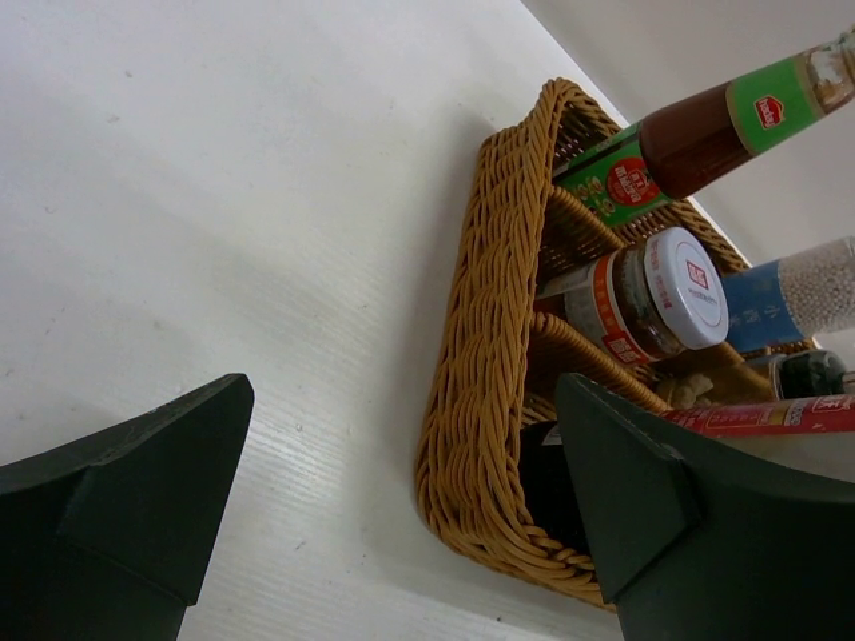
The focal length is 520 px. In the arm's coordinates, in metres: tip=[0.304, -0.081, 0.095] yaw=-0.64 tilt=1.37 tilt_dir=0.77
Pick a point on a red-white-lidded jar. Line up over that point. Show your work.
Red-white-lidded jar: pixel (648, 303)
Where the gripper would land: (276, 437)
Gap right in the image ≈ 0.133 m
Gap up in the image ≈ 0.064 m
Image right, in the arm's axes = (cos(yaw), sin(yaw)) = (cos(-0.64), sin(-0.64)) = (0.802, -0.597)
Image up, in the arm's axes = (-sin(yaw), cos(yaw)) = (0.597, 0.802)
Move = gap right × image right + gap up × image up = 0.133 × (0.802, -0.597) + 0.064 × (0.597, 0.802) = (0.145, -0.028) m
New position = tip + move = (0.304, -0.081) + (0.145, -0.028) = (0.449, -0.109) m
Distance to move = √(0.145² + (-0.028)²) = 0.148 m
Lined up already (within 0.02 m)? 0.148 ≥ 0.02, so no
